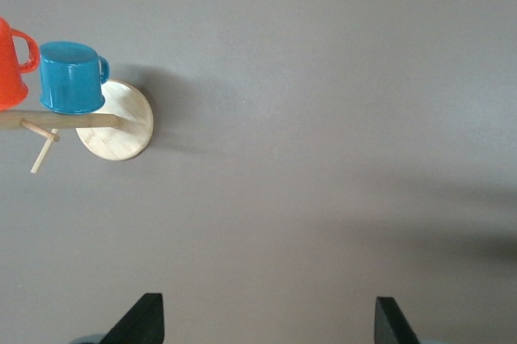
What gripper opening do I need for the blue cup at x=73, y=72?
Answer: 8.4 centimeters or so.
